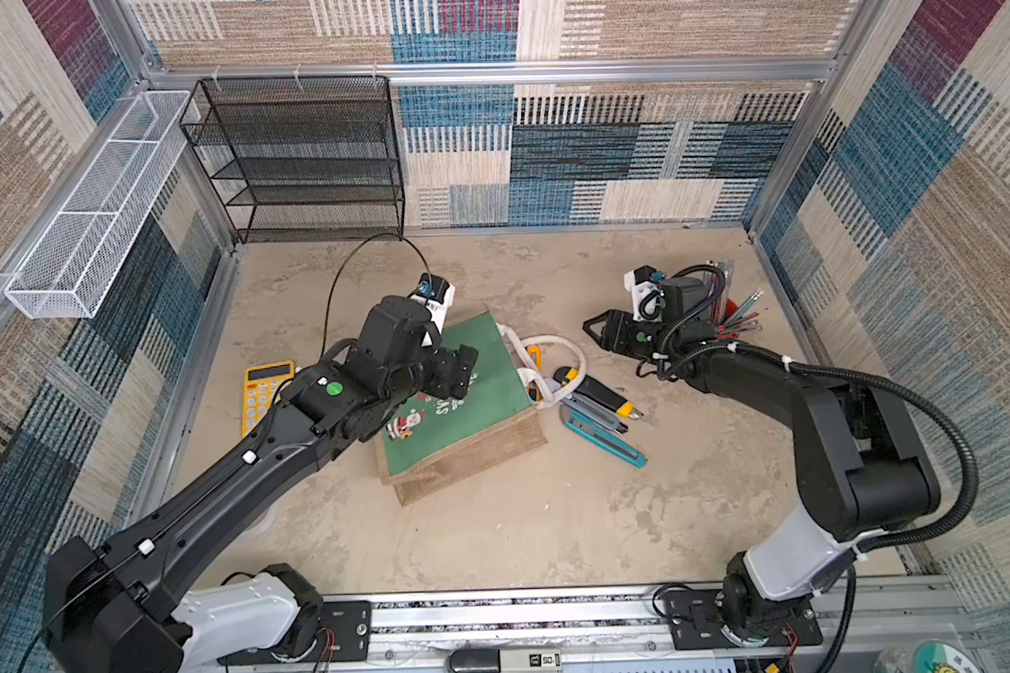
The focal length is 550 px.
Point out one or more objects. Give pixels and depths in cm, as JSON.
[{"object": "white wire mesh tray", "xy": [157, 124], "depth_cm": 93.7}, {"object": "black wire mesh shelf", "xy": [286, 157], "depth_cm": 111.4}]
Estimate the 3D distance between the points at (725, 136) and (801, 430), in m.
0.760
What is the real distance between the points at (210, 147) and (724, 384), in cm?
100.9
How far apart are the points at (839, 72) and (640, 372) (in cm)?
63.3
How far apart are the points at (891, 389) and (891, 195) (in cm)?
54.3
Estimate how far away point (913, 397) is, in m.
0.461
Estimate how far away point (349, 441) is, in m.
0.531
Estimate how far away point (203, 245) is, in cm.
117.4
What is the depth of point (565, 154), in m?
1.131
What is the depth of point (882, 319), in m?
0.897
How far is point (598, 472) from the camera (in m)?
0.902
